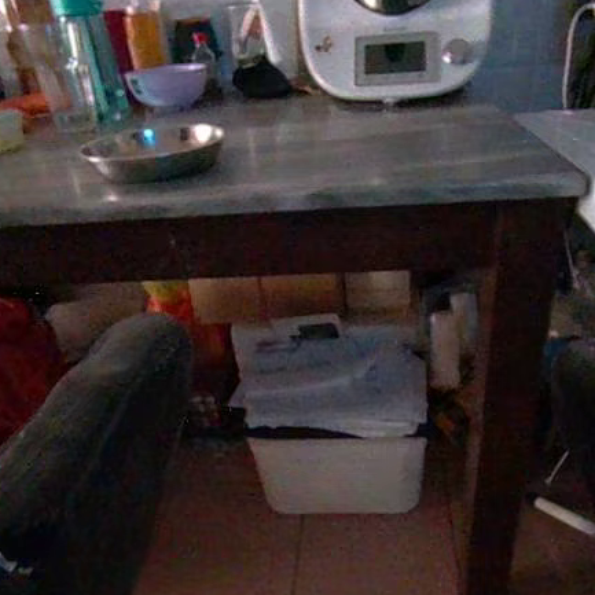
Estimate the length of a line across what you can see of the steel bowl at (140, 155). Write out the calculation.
Actual size ≈ 13.1 cm
Edges: (85, 160), (219, 149)
Size in the image = √((219 − 85)² + (160 − 149)²) = 134 px
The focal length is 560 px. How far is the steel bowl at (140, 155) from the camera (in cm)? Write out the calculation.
Depth = focal length × actual size / size in the image = 560 × 13.1 / 134 = 54.7 cm
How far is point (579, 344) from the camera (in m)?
0.099
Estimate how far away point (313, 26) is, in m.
0.832
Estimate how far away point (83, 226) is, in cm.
52.3
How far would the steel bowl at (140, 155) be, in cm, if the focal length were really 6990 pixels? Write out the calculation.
Depth = focal length × actual size / size in the image = 6990 × 13.1 / 134 = 683.4 cm
